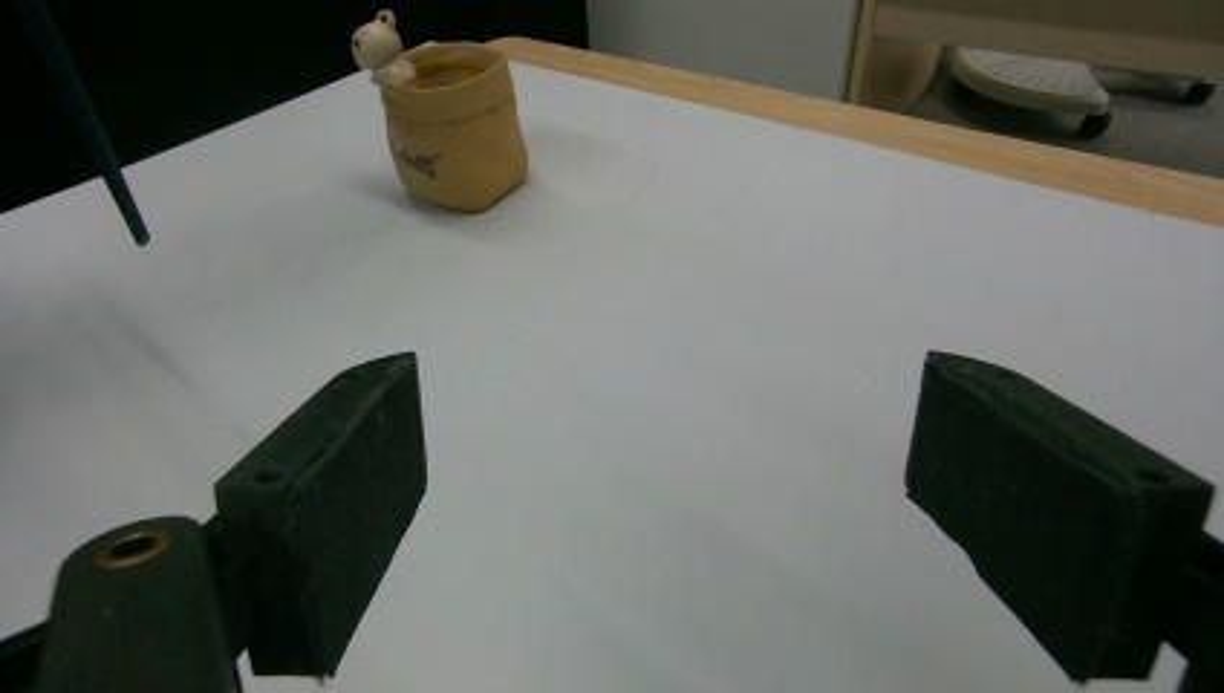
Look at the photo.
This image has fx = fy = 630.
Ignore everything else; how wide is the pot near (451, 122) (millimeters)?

My estimate is 74 millimeters.

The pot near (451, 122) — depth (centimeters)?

Somewhere near 34.0 centimeters.

